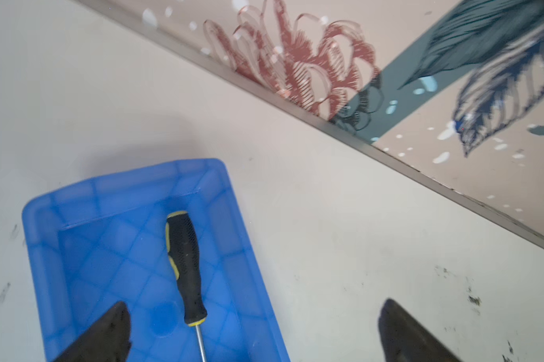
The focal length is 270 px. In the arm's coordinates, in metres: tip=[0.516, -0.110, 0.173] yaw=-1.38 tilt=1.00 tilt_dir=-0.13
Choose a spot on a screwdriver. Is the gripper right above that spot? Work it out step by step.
Screwdriver: pixel (185, 269)
Going straight down, the gripper lands at: (171, 304)
Error right in the image ≈ 0.004 m
Error up in the image ≈ 0.024 m
Image right, in the arm's axes = (cos(yaw), sin(yaw)) = (cos(-1.38), sin(-1.38)) = (0.190, -0.982)
Image up, in the arm's axes = (-sin(yaw), cos(yaw)) = (0.982, 0.190)
Move = error right · image right + error up · image up = 0.004 · (0.190, -0.982) + 0.024 · (0.982, 0.190) = (0.024, 0.001) m
New position = tip + move = (0.516, -0.110) + (0.024, 0.001) = (0.540, -0.109) m
Distance to move = √(0.024² + 0.001²) = 0.024 m
Lined up (within 0.02 m)? 0.024 ≥ 0.02, so no
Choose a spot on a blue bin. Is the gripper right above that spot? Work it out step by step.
Blue bin: pixel (39, 257)
Going straight down, the gripper lands at: (171, 304)
Error right in the image ≈ -0.087 m
Error up in the image ≈ 0.024 m
Image right, in the arm's axes = (cos(yaw), sin(yaw)) = (cos(-1.38), sin(-1.38)) = (0.190, -0.982)
Image up, in the arm's axes = (-sin(yaw), cos(yaw)) = (0.982, 0.190)
Move = error right · image right + error up · image up = -0.087 · (0.190, -0.982) + 0.024 · (0.982, 0.190) = (0.007, 0.090) m
New position = tip + move = (0.516, -0.110) + (0.007, 0.090) = (0.523, -0.020) m
Distance to move = √(0.007² + 0.090²) = 0.090 m
Lined up (within 0.02 m)? 0.090 ≥ 0.02, so no
